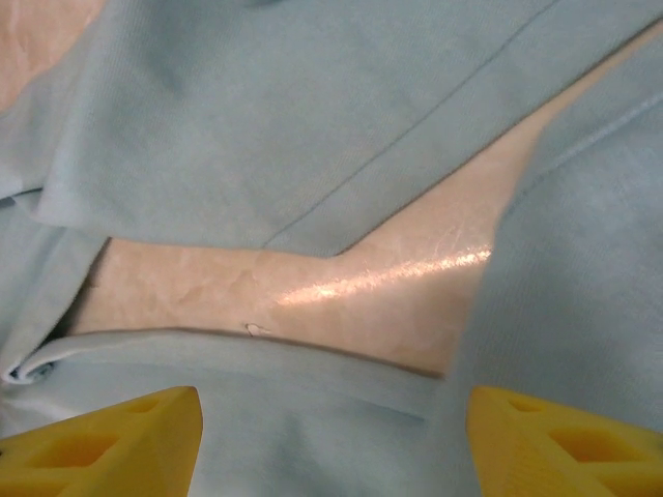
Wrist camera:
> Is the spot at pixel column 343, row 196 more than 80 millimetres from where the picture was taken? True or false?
true
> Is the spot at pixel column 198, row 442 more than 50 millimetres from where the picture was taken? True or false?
true
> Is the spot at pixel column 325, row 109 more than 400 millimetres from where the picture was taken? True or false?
false
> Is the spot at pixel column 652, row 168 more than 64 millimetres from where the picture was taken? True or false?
true
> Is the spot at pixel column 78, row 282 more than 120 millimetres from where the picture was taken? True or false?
true
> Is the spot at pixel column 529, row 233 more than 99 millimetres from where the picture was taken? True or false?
true
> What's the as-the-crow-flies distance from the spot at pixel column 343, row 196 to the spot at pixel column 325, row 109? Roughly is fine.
39 millimetres
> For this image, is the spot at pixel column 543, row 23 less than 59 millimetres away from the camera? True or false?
false
